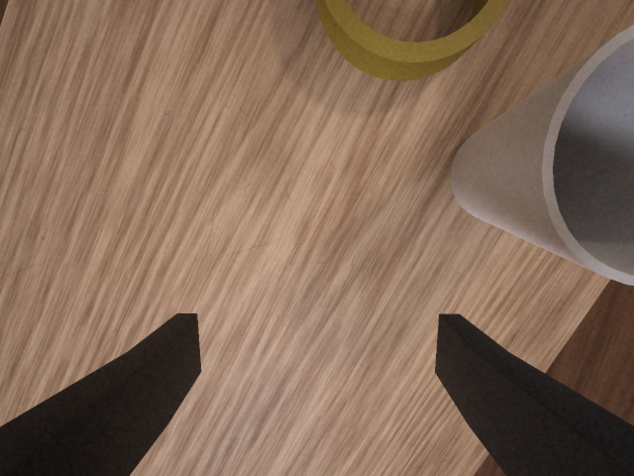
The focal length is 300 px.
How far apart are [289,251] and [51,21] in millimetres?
177

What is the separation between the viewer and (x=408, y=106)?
0.166 meters

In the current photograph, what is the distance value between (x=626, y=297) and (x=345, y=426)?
189 millimetres

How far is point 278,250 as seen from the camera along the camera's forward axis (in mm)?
179

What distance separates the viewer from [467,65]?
16.2 centimetres

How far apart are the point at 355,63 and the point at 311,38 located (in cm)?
2.7

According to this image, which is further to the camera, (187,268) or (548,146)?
(187,268)

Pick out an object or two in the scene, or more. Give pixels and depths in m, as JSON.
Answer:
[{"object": "cup", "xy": [582, 165], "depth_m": 0.146}]

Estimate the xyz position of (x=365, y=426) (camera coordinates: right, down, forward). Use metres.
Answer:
(0.031, 0.122, 0.196)

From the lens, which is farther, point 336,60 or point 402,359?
point 402,359

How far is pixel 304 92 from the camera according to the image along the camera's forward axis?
0.542 ft

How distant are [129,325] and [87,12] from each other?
176 millimetres

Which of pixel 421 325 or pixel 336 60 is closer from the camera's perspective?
pixel 336 60

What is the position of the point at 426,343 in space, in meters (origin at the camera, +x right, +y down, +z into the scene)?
(0.068, 0.065, 0.187)

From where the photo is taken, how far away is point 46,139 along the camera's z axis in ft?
0.560

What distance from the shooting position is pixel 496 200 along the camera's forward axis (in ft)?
0.389

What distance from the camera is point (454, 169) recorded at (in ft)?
0.540

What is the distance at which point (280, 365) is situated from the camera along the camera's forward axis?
190 millimetres
